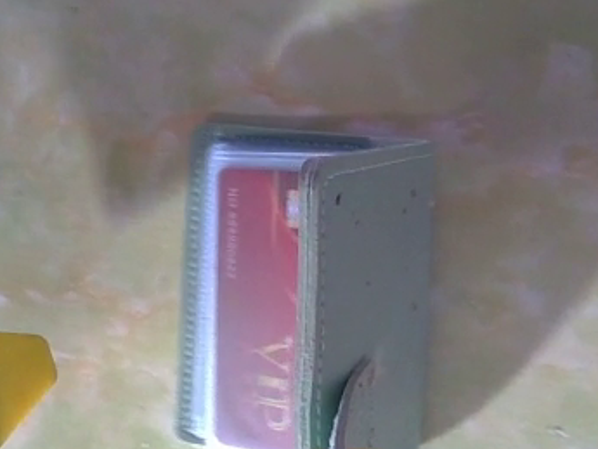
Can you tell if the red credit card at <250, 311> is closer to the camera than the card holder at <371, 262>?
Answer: No
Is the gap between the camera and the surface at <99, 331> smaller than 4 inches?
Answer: No
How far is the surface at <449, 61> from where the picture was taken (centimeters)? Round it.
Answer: 19 centimeters
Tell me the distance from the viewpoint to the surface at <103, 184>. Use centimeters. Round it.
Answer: 23 centimeters
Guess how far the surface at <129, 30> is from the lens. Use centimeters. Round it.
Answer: 22 centimeters
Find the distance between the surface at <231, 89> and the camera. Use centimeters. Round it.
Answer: 22 centimeters
